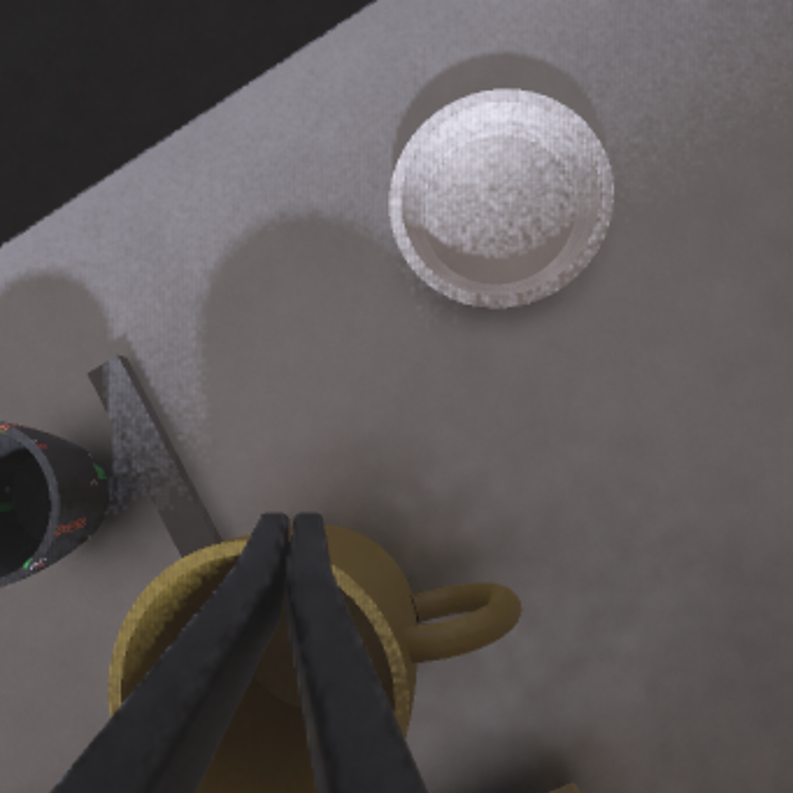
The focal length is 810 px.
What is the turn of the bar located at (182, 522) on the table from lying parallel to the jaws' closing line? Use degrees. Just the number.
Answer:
61
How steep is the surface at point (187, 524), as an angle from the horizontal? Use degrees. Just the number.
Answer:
1
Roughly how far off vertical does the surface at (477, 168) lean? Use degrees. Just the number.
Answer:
90
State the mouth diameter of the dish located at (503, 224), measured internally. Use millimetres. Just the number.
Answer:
70
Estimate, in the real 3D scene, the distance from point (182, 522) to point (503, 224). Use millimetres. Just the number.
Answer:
169
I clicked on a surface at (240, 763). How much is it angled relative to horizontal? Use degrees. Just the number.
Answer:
87
